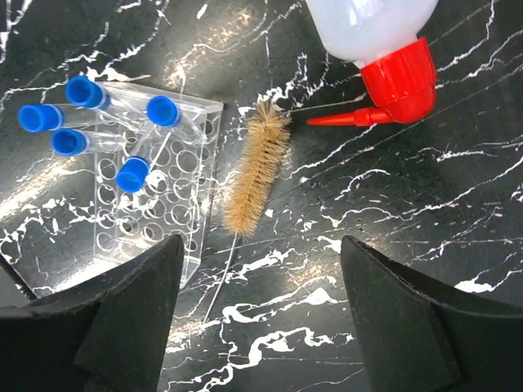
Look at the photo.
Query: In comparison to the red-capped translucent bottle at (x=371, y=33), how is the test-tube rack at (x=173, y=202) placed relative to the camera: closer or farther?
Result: farther
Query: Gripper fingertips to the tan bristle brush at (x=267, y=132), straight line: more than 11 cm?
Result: no
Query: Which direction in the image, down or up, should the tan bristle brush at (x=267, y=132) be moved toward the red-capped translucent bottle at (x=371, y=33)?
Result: up
